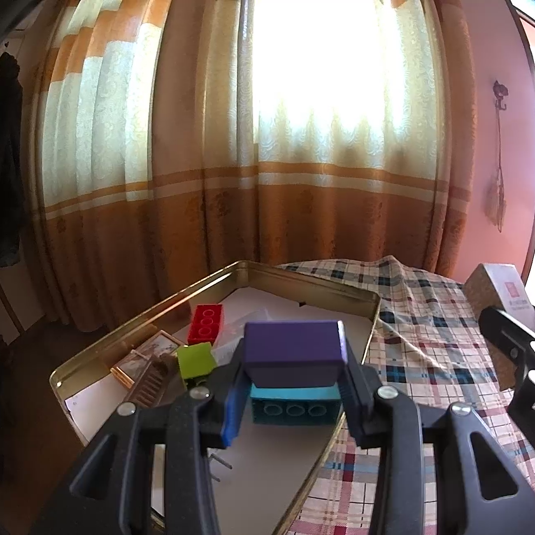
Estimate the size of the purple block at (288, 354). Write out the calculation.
Real size ~ 3.7 cm
Edges: (243, 355), (346, 353)
Size in the image = sqrt((346 - 243)**2 + (355 - 353)**2) = 103 px
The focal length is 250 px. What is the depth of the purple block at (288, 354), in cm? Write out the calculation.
Distance from the camera = focal length * real size / size in the image = 250 * 3.7 / 103 = 9.0 cm
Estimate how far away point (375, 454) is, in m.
0.150
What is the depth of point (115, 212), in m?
0.753
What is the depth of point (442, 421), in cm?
6.3
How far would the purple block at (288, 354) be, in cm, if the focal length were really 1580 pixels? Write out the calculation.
Distance from the camera = focal length * real size / size in the image = 1580 * 3.7 / 103 = 56.8 cm
